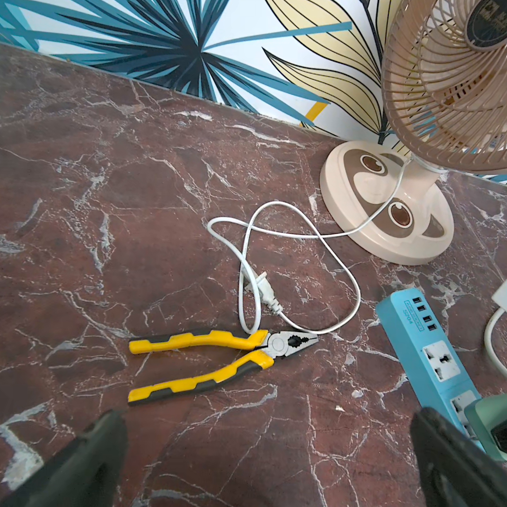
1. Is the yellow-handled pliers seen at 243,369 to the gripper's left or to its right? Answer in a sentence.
I'm going with left.
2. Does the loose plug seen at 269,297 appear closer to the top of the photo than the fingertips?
Yes.
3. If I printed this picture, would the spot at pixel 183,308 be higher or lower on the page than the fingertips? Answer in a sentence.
The spot at pixel 183,308 is higher in the picture.
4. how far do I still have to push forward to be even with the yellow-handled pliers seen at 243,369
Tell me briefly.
Around 5.1 in forward.
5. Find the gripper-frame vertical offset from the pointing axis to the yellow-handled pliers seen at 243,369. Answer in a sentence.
Move 4.7 in down.
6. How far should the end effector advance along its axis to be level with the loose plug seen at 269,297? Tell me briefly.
7.7 in.
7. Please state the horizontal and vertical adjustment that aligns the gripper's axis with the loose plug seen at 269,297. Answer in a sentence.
Move 0.1 in right and 3.6 in down.
